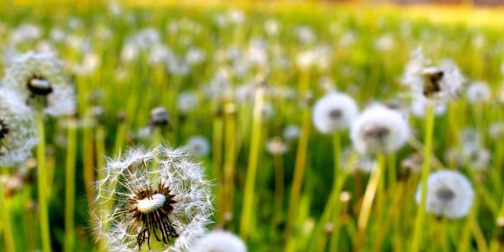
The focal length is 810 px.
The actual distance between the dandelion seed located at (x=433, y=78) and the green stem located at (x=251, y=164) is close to 0.188 meters.
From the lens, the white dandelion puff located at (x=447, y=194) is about 0.582 meters away.
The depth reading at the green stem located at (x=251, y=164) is 0.623 meters.
